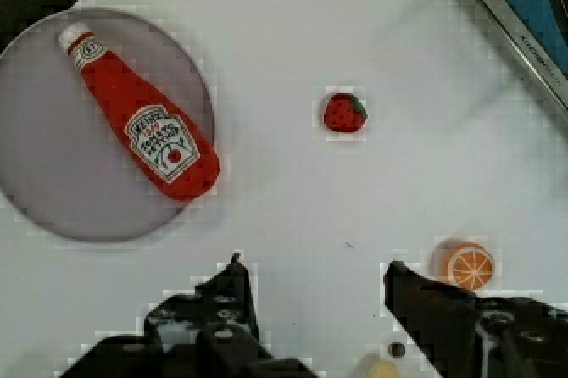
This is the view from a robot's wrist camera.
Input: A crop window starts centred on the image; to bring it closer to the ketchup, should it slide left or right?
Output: left
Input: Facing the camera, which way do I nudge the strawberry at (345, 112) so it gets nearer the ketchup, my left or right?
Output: right
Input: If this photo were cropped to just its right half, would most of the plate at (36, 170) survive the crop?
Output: no
